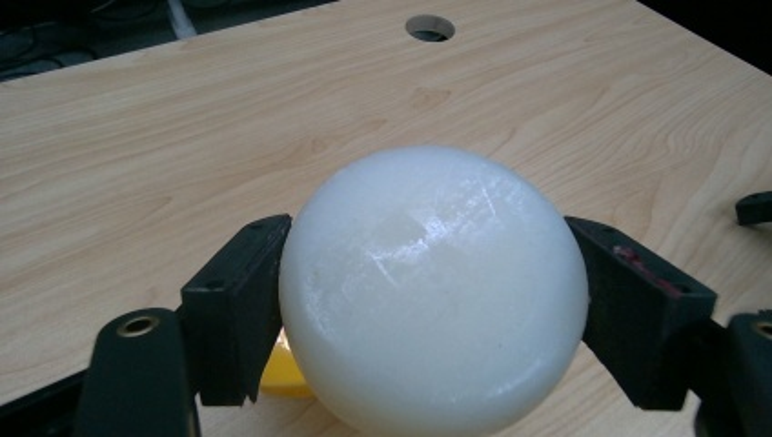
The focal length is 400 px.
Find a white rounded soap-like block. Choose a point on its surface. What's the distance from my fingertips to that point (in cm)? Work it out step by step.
Where the fingertips would meet: pixel (419, 245), depth ≈ 11.4 cm
White rounded soap-like block: pixel (432, 279), depth ≈ 7.5 cm
Forward = object depth - fingertip depth = 7.5 - 11.4 = -3.9 cm
Right of the fingertips ≈ -0.1 cm
Down from the fingertips ≈ 0.4 cm
Total distance = sqrt(forward^2 + right^2 + down^2) = sqrt((-3.9)^2 + (-0.1)^2 + 0.4^2) = 3.9 cm
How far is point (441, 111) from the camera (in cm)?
32.2
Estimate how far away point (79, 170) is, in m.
0.266
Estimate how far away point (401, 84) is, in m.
0.339
